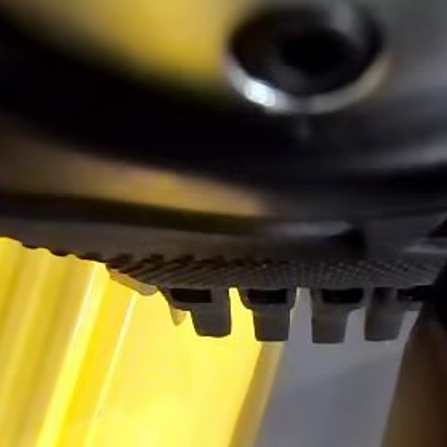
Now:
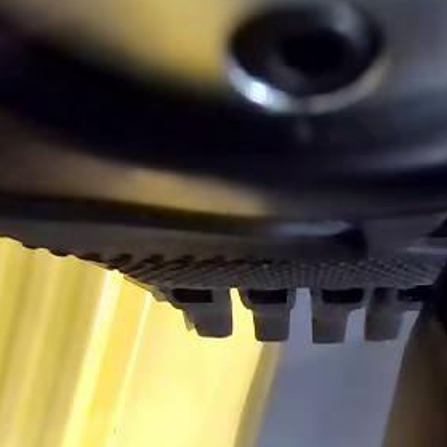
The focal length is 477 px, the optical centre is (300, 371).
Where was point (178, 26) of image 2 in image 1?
moved
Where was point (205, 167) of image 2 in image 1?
on the gripper
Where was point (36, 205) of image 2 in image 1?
on the gripper
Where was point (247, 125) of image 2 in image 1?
on the gripper
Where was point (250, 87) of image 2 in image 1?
moved
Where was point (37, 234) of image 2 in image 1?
on the gripper
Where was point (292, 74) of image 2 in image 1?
on the gripper
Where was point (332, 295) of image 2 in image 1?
on the gripper
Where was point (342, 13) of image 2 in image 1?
on the gripper
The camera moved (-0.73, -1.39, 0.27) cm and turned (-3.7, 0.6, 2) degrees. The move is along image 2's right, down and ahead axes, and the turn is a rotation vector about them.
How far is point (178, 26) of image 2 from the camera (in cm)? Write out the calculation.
In image 1: it moved, so can't triangulate
Depth ≈ 3.8 cm
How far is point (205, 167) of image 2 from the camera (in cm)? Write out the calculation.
In image 1: it moves with the camera, so can't triangulate
Depth ≈ 4.5 cm
